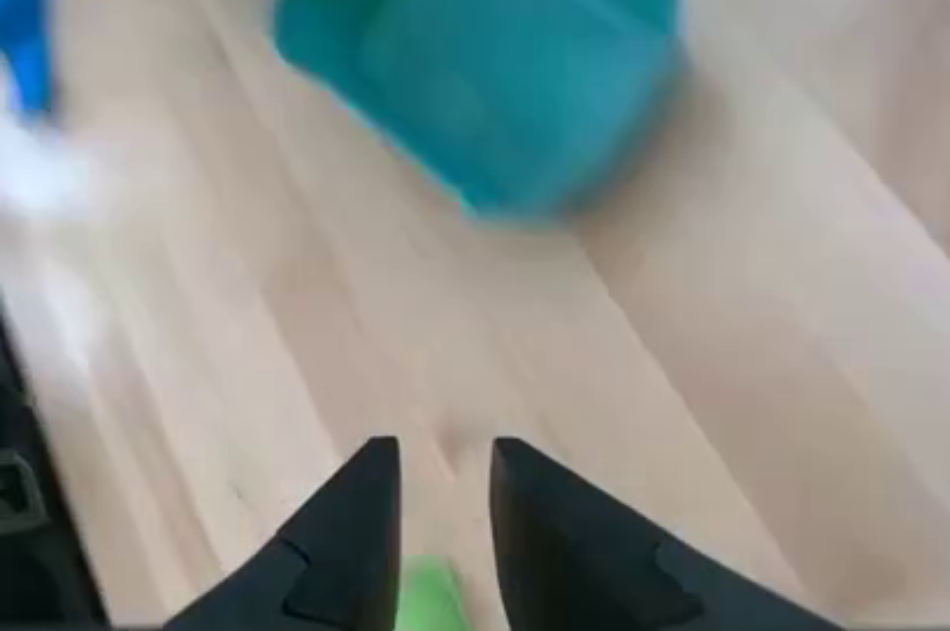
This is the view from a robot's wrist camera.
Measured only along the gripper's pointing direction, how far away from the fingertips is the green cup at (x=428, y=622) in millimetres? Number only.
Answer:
147
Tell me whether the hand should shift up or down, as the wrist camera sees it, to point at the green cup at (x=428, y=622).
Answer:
down
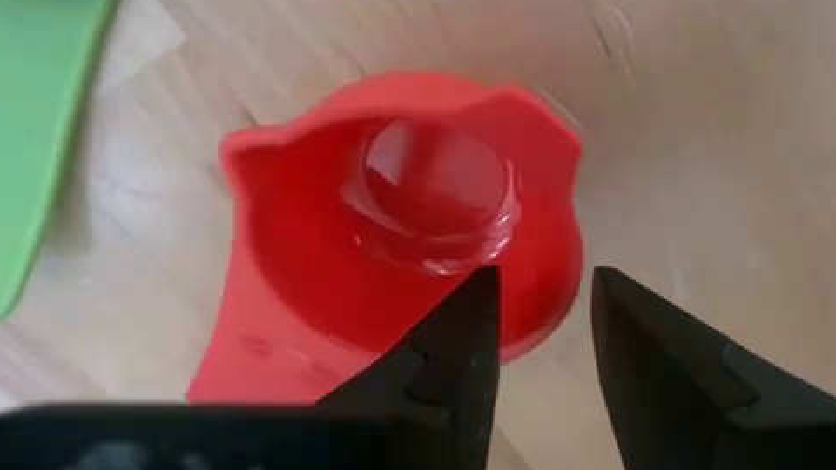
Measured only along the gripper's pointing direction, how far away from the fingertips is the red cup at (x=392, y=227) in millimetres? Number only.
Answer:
17
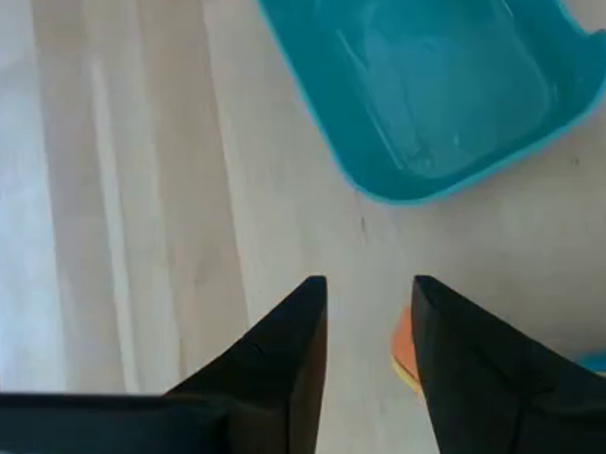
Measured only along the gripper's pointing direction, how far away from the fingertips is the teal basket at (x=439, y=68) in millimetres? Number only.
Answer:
152
